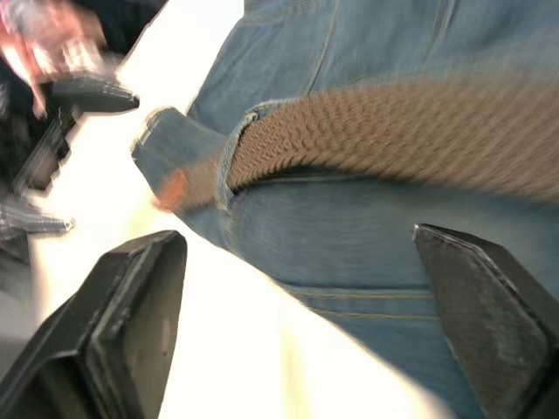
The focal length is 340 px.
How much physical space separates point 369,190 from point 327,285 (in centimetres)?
3.7

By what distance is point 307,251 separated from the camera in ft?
0.428

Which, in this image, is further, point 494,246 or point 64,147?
point 64,147

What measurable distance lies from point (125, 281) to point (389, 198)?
0.080m

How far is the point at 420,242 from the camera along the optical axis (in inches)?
3.57

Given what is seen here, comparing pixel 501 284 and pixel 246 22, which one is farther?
pixel 246 22

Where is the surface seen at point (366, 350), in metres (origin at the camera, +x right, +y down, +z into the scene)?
(0.029, 0.048, 0.114)

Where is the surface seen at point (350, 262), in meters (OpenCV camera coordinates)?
(0.024, 0.019, 0.115)

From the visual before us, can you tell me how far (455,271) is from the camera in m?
0.077

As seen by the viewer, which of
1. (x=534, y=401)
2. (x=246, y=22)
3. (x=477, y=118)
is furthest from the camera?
(x=246, y=22)

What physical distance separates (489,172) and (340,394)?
0.275 ft

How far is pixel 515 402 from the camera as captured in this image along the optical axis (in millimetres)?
63

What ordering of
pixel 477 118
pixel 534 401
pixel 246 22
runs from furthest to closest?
pixel 246 22
pixel 477 118
pixel 534 401

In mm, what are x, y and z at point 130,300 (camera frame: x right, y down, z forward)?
(-27, 17, 61)

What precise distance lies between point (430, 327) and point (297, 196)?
0.065 meters

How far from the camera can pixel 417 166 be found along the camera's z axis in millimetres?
101

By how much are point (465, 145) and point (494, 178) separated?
0.011m

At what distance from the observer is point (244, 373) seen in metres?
0.148

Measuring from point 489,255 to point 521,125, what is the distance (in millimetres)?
39

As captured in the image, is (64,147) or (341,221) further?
(64,147)

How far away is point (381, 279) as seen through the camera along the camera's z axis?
106mm

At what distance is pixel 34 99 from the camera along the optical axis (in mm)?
190

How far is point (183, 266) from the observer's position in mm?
94
